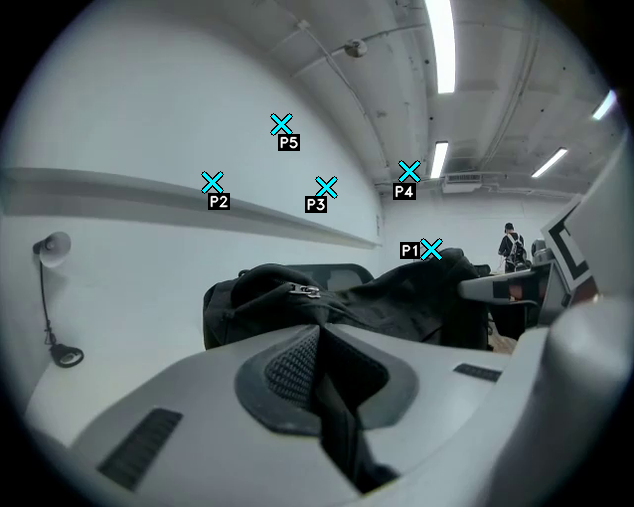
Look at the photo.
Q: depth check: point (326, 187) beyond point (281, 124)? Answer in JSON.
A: {"result": true}
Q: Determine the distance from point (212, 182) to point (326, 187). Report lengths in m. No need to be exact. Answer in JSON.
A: {"result_m": 1.1}
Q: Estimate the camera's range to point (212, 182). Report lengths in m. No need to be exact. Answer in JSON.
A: {"result_m": 0.6}
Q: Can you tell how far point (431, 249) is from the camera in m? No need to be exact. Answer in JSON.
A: {"result_m": 3.3}
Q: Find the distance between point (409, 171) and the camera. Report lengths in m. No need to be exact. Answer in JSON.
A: {"result_m": 3.0}
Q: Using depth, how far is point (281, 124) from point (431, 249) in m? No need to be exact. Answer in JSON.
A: {"result_m": 4.1}
